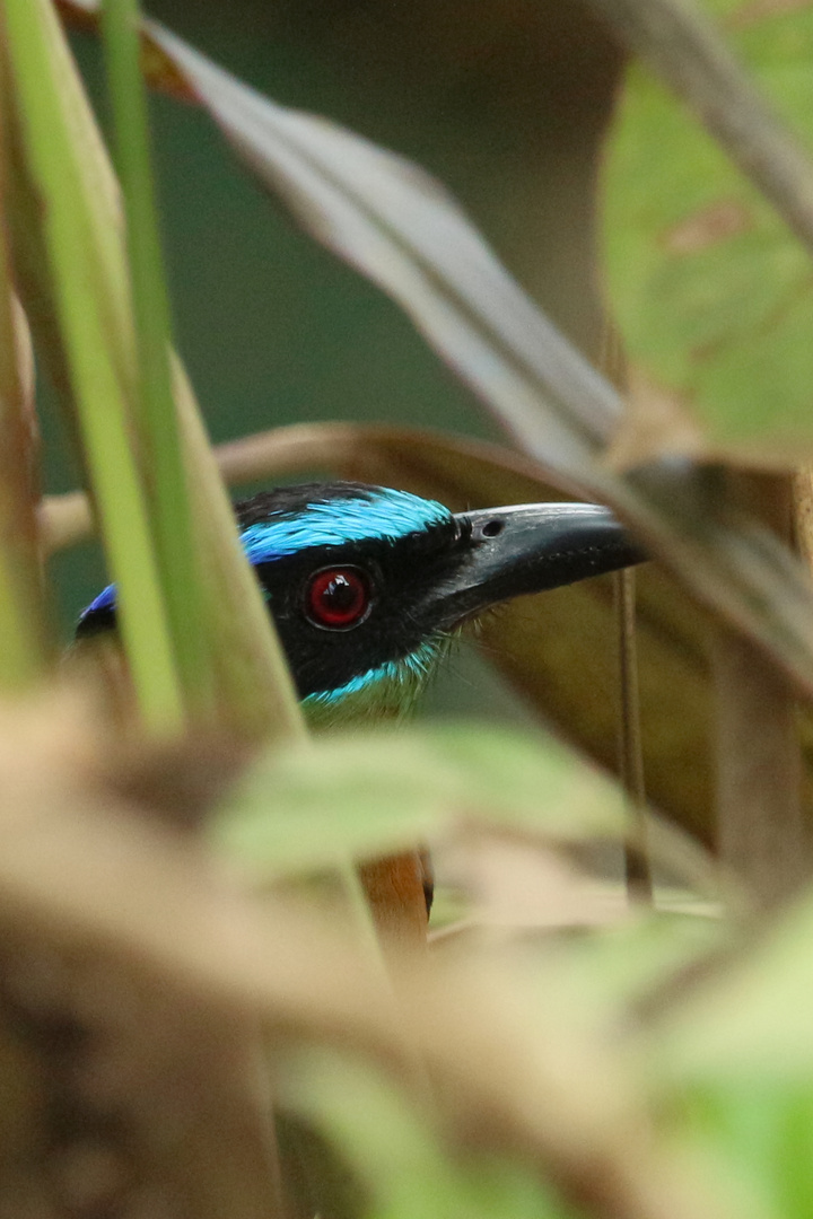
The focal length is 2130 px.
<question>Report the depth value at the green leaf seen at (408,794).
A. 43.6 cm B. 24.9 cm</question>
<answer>B</answer>
